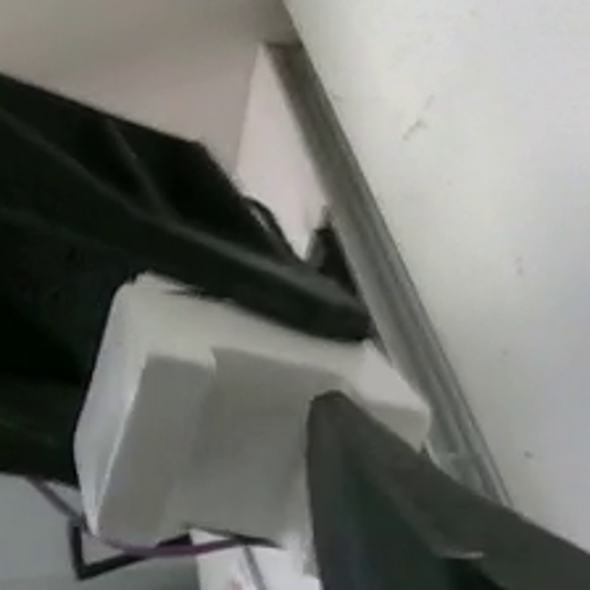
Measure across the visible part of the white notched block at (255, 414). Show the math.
Physical size ≈ 3.2 cm
Edges: (220, 530), (282, 328)
Size in pixels = √((282 - 220)² + (530 - 328)²) = 211 px
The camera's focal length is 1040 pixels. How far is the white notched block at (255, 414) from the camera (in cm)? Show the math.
Depth = focal length · physical size / size in pixels = 1040 · 3.2 / 211 = 15.8 cm
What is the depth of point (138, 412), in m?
0.149
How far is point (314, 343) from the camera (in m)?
0.161
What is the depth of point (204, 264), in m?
0.169
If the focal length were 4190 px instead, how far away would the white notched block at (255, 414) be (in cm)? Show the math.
Depth = focal length · physical size / size in pixels = 4190 · 3.2 / 211 = 63.5 cm
